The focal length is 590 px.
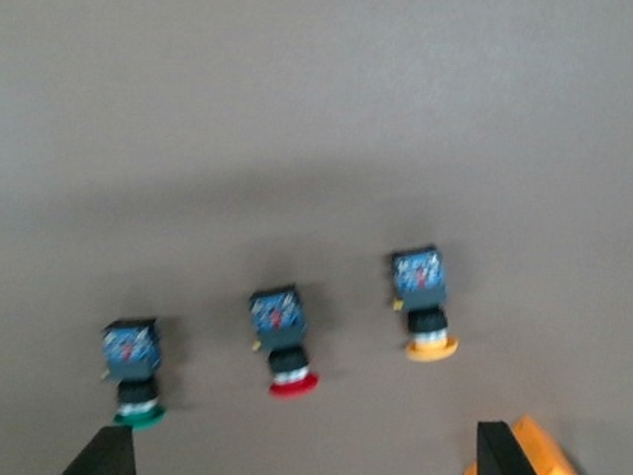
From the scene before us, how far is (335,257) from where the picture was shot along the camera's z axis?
0.45 m

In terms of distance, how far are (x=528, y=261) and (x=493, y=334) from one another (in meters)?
0.06

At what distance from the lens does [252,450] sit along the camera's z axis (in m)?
0.48

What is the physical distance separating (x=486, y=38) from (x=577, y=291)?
0.665 ft

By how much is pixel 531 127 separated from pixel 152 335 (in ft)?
1.05

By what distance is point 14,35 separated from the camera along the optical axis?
0.43 metres

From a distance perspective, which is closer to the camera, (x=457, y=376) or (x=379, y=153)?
(x=379, y=153)

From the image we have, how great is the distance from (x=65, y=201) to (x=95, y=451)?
1.149ft

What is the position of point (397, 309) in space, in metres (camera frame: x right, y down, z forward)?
(0.060, 0.053, 0.431)

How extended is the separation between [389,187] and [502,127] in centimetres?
9.4

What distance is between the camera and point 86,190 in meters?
0.45

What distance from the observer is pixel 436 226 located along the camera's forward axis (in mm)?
436

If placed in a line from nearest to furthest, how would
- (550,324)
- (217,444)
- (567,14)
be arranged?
(567,14)
(550,324)
(217,444)

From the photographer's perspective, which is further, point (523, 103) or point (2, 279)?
point (2, 279)

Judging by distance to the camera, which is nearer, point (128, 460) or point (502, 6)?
point (128, 460)

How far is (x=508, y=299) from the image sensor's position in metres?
0.44

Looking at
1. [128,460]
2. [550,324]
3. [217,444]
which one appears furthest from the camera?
[217,444]

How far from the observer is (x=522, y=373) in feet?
1.49

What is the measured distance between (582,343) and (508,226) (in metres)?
0.11

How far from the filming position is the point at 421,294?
419 mm

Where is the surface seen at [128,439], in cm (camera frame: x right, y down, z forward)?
(-4.8, 5.2, 15.4)

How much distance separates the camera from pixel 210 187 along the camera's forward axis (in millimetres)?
440

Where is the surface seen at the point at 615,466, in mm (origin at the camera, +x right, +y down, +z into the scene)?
(242, 185, 463)
